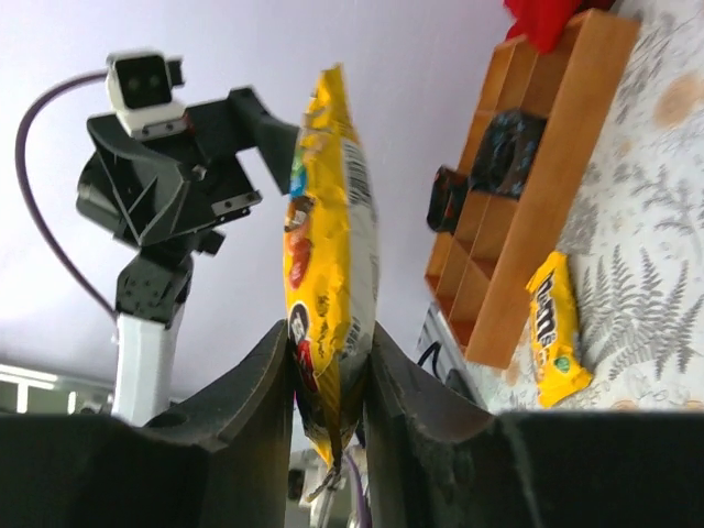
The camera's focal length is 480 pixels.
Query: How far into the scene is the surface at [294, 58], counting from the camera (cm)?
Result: Roughly 73.1 centimeters
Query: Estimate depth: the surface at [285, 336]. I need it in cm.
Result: Roughly 12.4 centimeters
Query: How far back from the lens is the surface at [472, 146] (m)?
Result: Roughly 0.675 meters
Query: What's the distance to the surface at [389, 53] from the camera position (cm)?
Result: Roughly 73.3 centimeters
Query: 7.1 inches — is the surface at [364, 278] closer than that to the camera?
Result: Yes
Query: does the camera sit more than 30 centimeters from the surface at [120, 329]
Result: Yes
